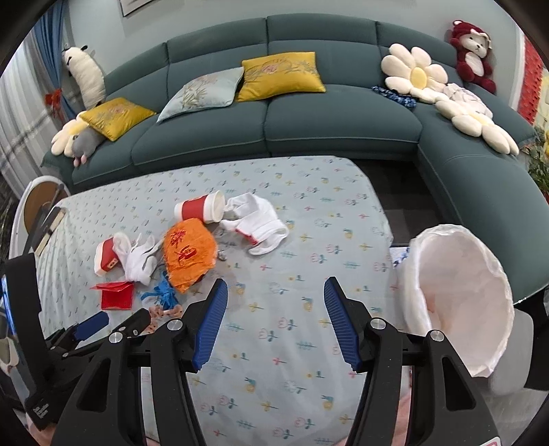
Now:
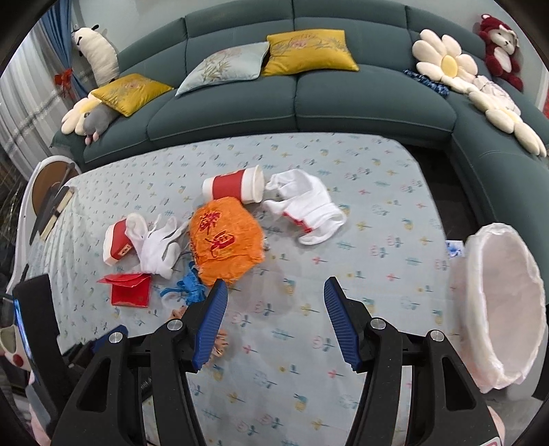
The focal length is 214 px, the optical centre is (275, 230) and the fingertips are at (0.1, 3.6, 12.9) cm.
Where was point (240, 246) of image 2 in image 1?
[199, 256]
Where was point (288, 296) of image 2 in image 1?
[239, 296]
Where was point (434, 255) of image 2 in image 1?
[374, 259]
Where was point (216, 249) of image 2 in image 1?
[182, 259]
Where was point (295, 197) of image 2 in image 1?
[246, 216]
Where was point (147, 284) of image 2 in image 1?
[130, 290]
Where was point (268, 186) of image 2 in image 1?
[225, 208]
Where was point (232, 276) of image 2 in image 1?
[191, 278]
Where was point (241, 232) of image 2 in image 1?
[201, 246]
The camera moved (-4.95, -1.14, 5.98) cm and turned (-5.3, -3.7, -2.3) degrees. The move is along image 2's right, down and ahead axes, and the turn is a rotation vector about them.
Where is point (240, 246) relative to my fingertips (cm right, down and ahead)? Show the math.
Match in image 1: (199, 256)
Lens distortion: too large to triangulate
Depth by eye ≈ 23.3 cm
Right of the camera = (x − centre x) × depth / focal length = (240 − 275) × 23.3 / 214 = -3.8 cm
Down from the camera = (y − centre y) × depth / focal length = (246 − 230) × 23.3 / 214 = 1.7 cm
Offset = (right, down, depth) − fingertips = (-3.8, 1.7, 23.3) − (0.1, 3.6, 12.9) = (-3.9, -1.9, 10.4) cm
Between the fingers? no
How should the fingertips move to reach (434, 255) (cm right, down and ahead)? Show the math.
Match in image 1: (374, 259)
Lens distortion: too large to triangulate
Depth by eye ≈ 22.9 cm
Right of the camera ≈ 21.6 cm
Down from the camera ≈ 3.4 cm
Offset = (right, down, depth) − fingertips = (21.6, 3.4, 22.9) − (0.1, 3.6, 12.9) = (21.5, -0.2, 10.0) cm
Between the fingers? no
